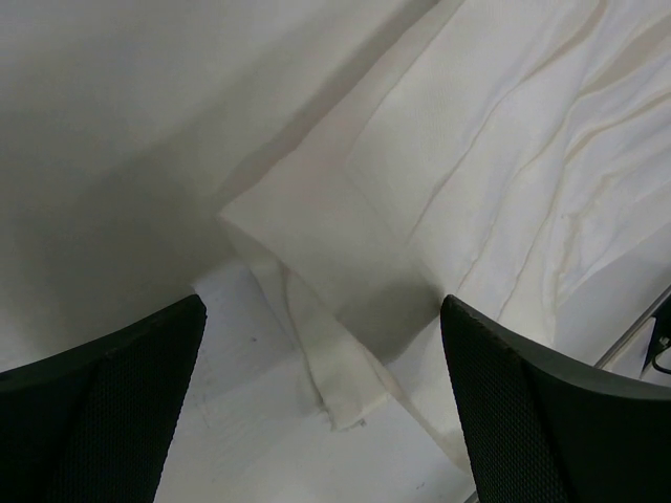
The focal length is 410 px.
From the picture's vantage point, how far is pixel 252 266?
0.156 metres

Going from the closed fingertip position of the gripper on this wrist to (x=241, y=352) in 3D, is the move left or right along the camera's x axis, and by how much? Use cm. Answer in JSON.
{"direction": "left", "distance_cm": 3.2}

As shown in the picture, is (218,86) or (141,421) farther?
(218,86)

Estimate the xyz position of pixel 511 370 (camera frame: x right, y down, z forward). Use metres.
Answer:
(0.037, 0.024, 0.087)

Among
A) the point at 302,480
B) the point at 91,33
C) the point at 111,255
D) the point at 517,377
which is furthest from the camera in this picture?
the point at 302,480

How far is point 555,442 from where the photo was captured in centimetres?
6.9

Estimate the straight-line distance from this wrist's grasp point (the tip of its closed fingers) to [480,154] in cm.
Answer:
8.1

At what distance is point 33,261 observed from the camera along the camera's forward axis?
0.116 m

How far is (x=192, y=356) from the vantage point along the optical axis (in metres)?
0.137

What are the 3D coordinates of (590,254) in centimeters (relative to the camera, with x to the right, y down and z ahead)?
(16.3, -0.1, 26.0)

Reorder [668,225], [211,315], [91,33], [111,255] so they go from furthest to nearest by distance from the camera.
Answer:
[668,225] > [211,315] > [111,255] > [91,33]

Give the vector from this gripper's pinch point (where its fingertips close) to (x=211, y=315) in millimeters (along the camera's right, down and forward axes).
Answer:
(-40, 6, 5)

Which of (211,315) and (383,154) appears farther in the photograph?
(211,315)

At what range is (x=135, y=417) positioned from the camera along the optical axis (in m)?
0.099

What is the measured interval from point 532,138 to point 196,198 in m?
0.133

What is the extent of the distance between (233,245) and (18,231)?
63 millimetres

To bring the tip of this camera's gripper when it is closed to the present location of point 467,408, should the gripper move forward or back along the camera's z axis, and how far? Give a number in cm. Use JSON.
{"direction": "back", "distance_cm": 3.4}

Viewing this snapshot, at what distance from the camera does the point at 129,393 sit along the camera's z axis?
9.6 cm

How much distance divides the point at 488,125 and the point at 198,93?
0.102 metres

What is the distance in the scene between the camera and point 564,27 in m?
0.159

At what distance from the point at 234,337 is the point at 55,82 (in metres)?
0.102

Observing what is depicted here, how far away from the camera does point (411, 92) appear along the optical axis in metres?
0.132

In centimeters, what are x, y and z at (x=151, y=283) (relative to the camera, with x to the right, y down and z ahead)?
(-6.2, 0.9, 13.7)

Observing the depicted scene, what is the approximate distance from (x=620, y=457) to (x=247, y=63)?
0.134m

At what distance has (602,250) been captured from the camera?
27.1 centimetres

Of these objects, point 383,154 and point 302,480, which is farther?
point 302,480

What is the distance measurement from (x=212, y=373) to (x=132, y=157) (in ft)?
0.286
